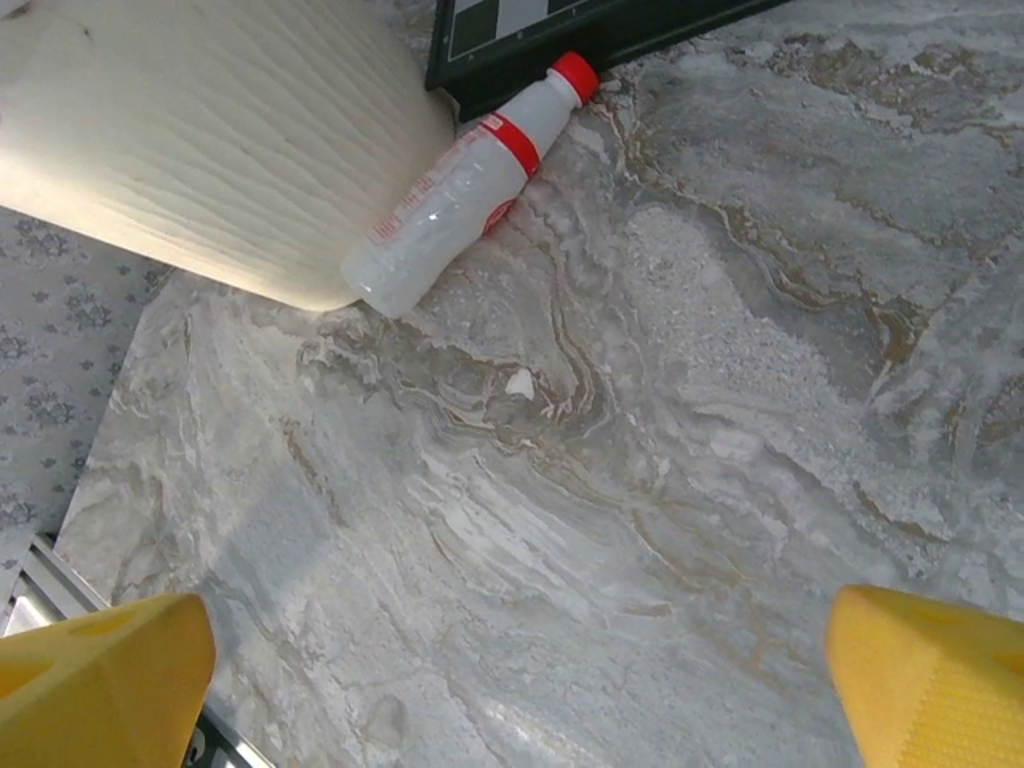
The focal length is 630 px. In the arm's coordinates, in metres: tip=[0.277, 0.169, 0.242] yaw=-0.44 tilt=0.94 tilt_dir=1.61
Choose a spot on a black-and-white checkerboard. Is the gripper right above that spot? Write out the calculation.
Black-and-white checkerboard: at (485, 23)
Where the gripper would land: (798, 614)
Gap right in the picture: about -0.127 m
Gap up in the picture: about 0.385 m
Picture right, in the arm's axes = (cos(yaw), sin(yaw)) = (cos(-0.44), sin(-0.44)) = (0.905, -0.426)
Picture up, in the arm's axes = (-sin(yaw), cos(yaw)) = (0.426, 0.905)
Move = gap right * picture right + gap up * picture up = -0.127 * (0.905, -0.426) + 0.385 * (0.426, 0.905) = (0.049, 0.403) m
New position = tip + move = (0.277, 0.169) + (0.049, 0.403) = (0.326, 0.572) m
Distance to move = sqrt(0.049^2 + 0.403^2) = 0.406 m
Lined up (within 0.02 m)? 0.406 >= 0.02, so no
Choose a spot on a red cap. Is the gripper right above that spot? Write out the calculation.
Red cap: at (570, 64)
Where the gripper would land: (798, 614)
Gap right in the picture: about -0.072 m
Gap up in the picture: about 0.325 m
Picture right, in the arm's axes = (cos(yaw), sin(yaw)) = (cos(-0.44), sin(-0.44)) = (0.905, -0.426)
Picture up, in the arm's axes = (-sin(yaw), cos(yaw)) = (0.426, 0.905)
Move = gap right * picture right + gap up * picture up = -0.072 * (0.905, -0.426) + 0.325 * (0.426, 0.905) = (0.073, 0.325) m
New position = tip + move = (0.277, 0.169) + (0.073, 0.325) = (0.350, 0.494) m
Distance to move = sqrt(0.073^2 + 0.325^2) = 0.333 m
Lined up (within 0.02 m)? 0.333 >= 0.02, so no
